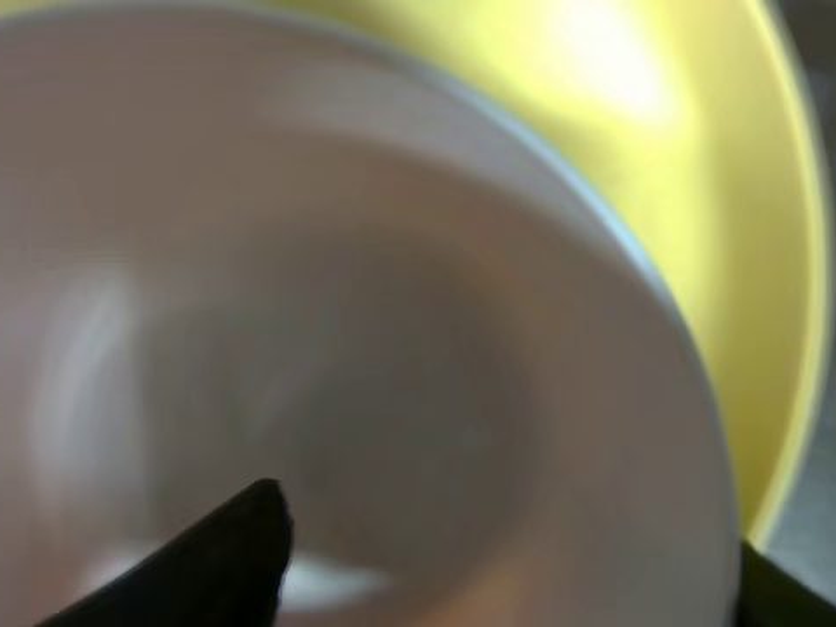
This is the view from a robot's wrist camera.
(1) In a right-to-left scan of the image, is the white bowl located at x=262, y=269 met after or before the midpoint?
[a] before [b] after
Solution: b
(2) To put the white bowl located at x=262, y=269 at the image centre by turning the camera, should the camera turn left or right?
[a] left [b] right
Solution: a
